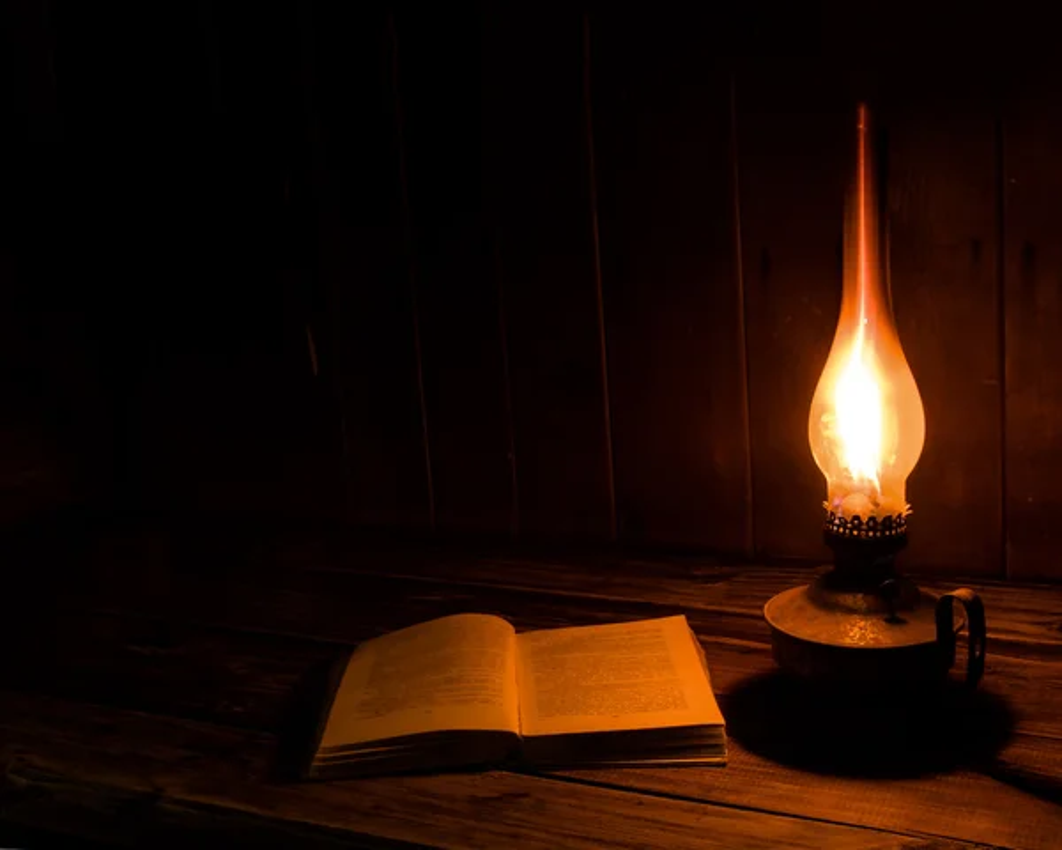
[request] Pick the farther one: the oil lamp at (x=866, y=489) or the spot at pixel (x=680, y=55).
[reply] Of the pair the oil lamp at (x=866, y=489) and the spot at pixel (x=680, y=55), the one farther out is the spot at pixel (x=680, y=55).
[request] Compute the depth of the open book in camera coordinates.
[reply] The estimated depth of the open book from the camera is 1.07 m.
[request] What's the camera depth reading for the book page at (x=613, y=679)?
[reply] The camera is separated from the book page at (x=613, y=679) by 1.08 m.
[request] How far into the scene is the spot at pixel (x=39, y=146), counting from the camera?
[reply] In camera coordinates, the spot at pixel (x=39, y=146) has a depth of 1.52 m.
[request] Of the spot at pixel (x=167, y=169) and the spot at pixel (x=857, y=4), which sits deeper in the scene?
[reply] Seen from the camera, of the spot at pixel (x=167, y=169) and the spot at pixel (x=857, y=4) the further one is the spot at pixel (x=167, y=169).
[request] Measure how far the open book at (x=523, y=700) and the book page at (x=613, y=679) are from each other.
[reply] From the open book at (x=523, y=700) to the book page at (x=613, y=679) it is 0.06 m.
